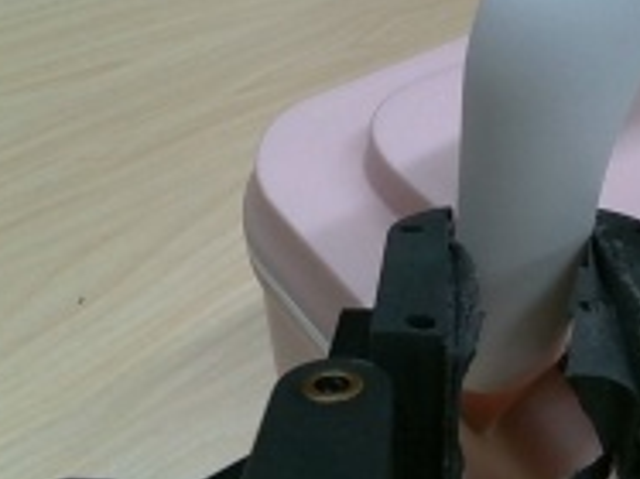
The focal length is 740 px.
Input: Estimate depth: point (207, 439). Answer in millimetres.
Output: Maybe 272 mm.
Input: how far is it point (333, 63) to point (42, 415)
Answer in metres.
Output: Just about 0.236 m.
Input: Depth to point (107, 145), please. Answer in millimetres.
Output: Estimated at 376 mm.
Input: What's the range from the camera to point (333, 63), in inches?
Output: Around 16.5 in.
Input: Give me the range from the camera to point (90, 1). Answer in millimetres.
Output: It's about 459 mm away.
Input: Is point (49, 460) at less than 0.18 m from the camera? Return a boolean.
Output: false
